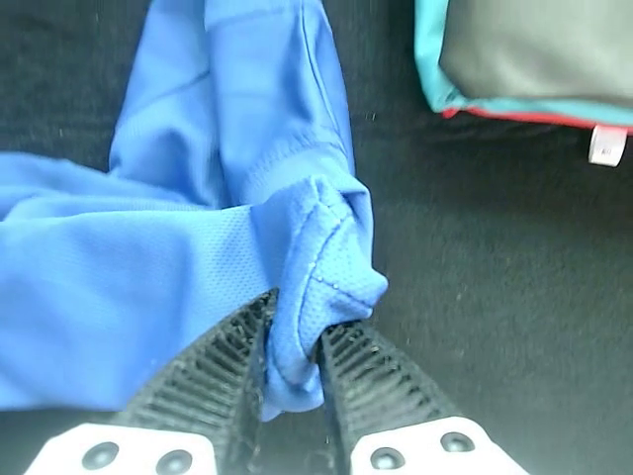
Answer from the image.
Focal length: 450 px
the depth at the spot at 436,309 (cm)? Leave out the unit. 20.7
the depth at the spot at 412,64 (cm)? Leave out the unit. 21.3
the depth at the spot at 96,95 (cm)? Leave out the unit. 20.6
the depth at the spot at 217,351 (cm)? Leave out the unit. 10.3
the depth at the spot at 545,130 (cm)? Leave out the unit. 21.3
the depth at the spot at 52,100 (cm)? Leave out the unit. 20.5
